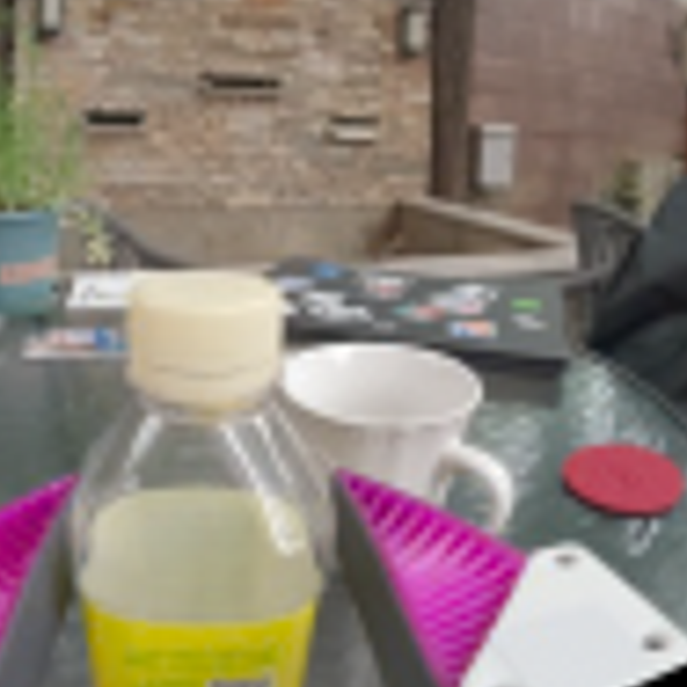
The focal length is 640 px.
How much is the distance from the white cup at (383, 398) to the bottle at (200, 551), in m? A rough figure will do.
Looks like 0.2 metres.
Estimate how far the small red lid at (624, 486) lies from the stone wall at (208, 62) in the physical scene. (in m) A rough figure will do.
About 3.4 metres apart.
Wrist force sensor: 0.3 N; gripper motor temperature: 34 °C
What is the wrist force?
0.3 N
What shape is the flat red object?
Round, like a disc
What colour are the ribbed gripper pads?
Bright magenta
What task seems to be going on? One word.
Grasping
